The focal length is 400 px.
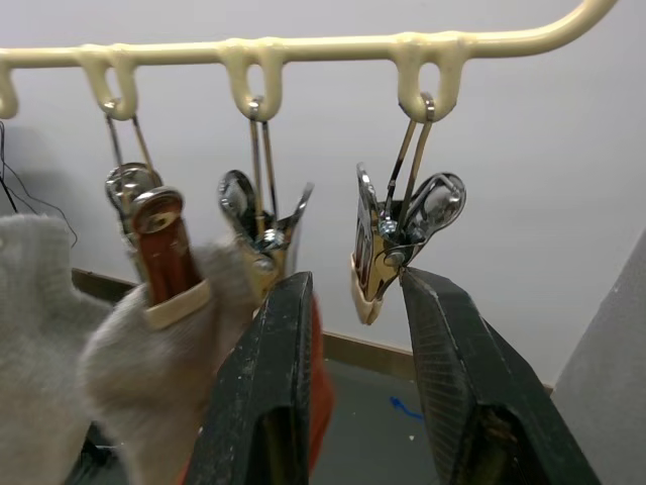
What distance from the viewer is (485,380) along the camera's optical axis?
6.3 centimetres

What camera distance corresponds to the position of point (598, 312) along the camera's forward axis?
0.79 meters

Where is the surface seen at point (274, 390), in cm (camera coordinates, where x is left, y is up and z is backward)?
(0.8, -2.4, -6.3)

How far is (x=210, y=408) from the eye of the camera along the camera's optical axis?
0.206ft

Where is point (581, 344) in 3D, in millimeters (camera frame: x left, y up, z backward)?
(-534, -215, -801)

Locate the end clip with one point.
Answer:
(380, 266)

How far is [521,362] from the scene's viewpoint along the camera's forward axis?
0.221 ft

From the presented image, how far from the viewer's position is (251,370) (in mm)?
67

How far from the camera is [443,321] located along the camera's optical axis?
7.4cm

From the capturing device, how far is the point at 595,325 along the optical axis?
0.77 metres

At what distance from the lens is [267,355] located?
0.07m
